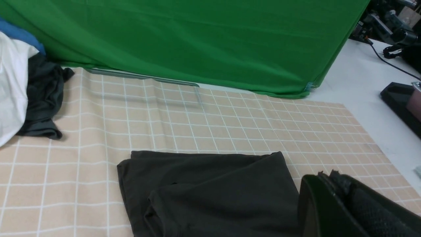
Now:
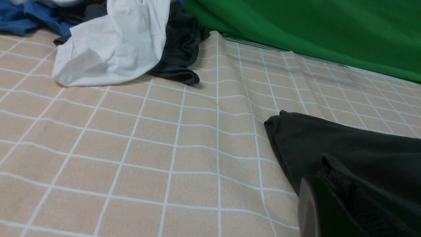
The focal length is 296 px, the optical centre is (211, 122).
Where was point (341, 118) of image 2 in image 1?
[180, 144]
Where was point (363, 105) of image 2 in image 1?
[201, 126]
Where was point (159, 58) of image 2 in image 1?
[23, 121]
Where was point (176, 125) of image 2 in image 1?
[42, 186]
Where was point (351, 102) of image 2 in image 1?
[192, 125]
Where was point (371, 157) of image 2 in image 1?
[184, 188]
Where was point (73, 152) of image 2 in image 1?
out of view
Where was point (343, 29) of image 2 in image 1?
[191, 58]
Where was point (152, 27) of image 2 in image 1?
[13, 91]
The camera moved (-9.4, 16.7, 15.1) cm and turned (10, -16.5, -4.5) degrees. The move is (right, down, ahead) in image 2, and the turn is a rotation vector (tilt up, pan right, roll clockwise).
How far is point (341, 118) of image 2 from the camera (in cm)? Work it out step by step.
Same point in image 1: (180, 144)
Lens distortion: small
Corrected for the turn = (180, 144) rotated by (-10, 16.5, 4.5) degrees = (263, 199)
Shift in y = 199 - 118 = 81 px
Pixels from centre = 199 - 122 = 77 px
Depth = (focal length * move down - pixels from centre * move ahead) / shift = (296 * 16.7 - 77 * 15.1) / 81 = (4943.2 - 1162.7) / 81 = 3780.5 / 81 = 46.7 cm
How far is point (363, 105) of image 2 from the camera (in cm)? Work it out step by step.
Same point in image 1: (201, 126)
Lens distortion: small
Corrected for the turn = (201, 126) rotated by (-10, 16.5, 4.5) degrees = (286, 182)
Shift in x = 286 - 363 = -77 px
Pixels from centre = 286 - 211 = 75 px
Depth = (focal length * move right - pixels from centre * move ahead) / shift = (296 * (-9.4) - 75 * 15.1) / (-77) = (-2782.4 - 1132.5) / (-77) = -3914.9 / (-77) = 50.8 cm
